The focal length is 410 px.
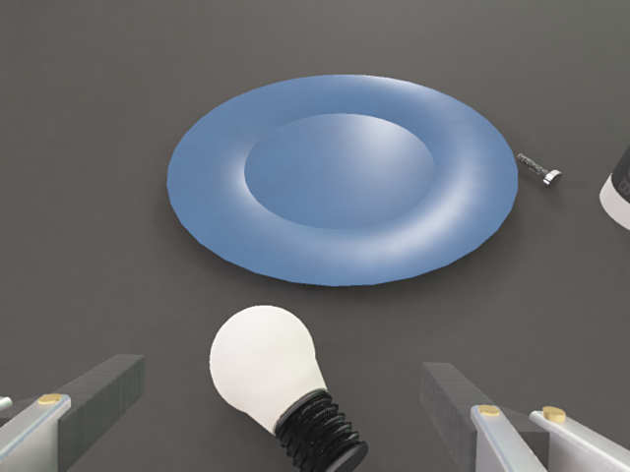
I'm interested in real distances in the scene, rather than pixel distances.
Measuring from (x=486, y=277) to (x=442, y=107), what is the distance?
16.4 cm

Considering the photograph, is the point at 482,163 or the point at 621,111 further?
the point at 621,111

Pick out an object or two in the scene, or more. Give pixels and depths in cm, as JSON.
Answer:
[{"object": "bulb", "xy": [283, 388], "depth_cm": 15.1}, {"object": "bolt", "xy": [547, 177], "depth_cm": 27.2}, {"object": "plate", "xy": [343, 180], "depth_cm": 28.5}]

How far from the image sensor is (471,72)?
400mm

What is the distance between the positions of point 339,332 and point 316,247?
0.169 ft

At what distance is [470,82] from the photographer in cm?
38.6

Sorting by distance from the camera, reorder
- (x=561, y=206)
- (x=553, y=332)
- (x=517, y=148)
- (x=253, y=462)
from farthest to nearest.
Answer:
(x=517, y=148) → (x=561, y=206) → (x=553, y=332) → (x=253, y=462)

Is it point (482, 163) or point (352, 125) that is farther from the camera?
point (352, 125)

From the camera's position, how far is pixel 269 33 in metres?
0.488

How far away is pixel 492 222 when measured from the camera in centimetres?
23.7

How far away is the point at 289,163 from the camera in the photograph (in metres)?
0.301

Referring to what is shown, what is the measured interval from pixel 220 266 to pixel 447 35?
1.279ft

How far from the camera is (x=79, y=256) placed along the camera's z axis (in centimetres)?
25.0

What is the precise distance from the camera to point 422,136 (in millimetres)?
317

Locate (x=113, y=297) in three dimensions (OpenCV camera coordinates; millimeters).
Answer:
(-112, 34, 228)

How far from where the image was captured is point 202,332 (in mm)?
210

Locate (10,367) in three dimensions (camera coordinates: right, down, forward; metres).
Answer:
(-0.149, 0.064, 0.201)

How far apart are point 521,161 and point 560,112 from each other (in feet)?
0.309
